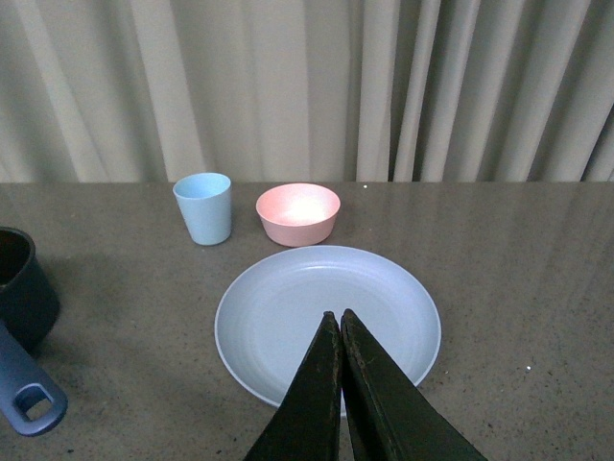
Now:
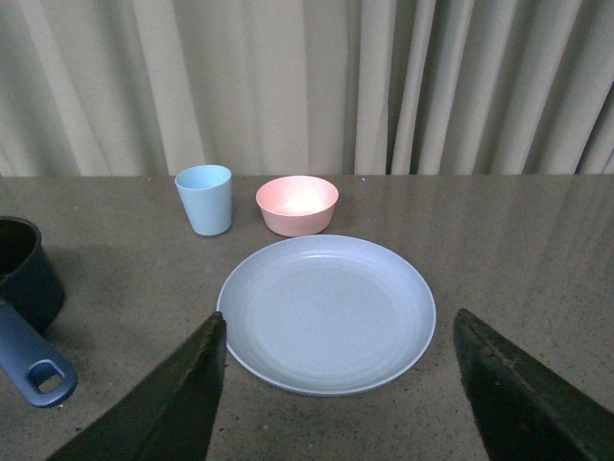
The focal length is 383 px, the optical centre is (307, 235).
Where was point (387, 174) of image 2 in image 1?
[389, 181]
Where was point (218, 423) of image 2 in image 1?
[215, 445]
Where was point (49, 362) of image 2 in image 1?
[38, 386]
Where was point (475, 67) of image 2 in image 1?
[479, 73]
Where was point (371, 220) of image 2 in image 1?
[373, 229]
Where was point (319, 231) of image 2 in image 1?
[321, 242]
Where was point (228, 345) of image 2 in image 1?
[226, 362]
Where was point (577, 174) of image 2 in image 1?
[582, 181]
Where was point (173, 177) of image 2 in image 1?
[171, 184]
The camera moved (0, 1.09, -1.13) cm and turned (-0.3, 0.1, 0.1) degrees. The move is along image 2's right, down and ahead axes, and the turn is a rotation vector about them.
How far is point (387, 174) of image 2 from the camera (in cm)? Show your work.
In image 1: (389, 181)
Lens distortion: small
With the camera's turn undone = (389, 181) rotated by (0.3, -0.1, -0.1) degrees = (388, 179)
Shift in y = 179 - 174 = 5 px, too small to triangulate
Depth by eye ~ 73.7 cm
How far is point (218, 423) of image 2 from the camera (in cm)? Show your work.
In image 1: (215, 445)
Lens distortion: small
With the camera's turn undone = (215, 445) rotated by (0.3, -0.1, -0.1) degrees = (215, 443)
Shift in y = 443 - 423 = 20 px
Pixels from centre = 443 - 235 = 208 px
Depth = (focal length * move down - pixels from centre * move ahead) / shift = (383 * 1.09 - 208 * (-1.13)) / 20 = (417.47 - (-235.04)) / 20 = 652.51 / 20 = 32.6 cm
